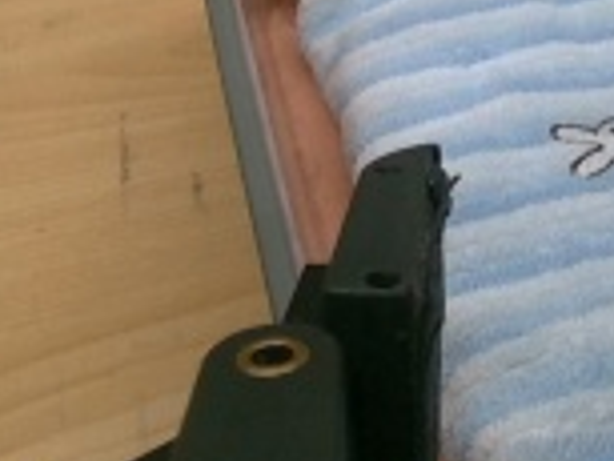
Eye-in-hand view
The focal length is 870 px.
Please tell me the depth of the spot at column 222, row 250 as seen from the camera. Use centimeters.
25
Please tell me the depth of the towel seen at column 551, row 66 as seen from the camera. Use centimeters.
24
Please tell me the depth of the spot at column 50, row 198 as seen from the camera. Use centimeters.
27
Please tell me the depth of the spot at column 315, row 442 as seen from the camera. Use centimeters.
6
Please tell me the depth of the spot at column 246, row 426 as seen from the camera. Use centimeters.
7
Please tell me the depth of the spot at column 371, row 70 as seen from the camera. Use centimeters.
25
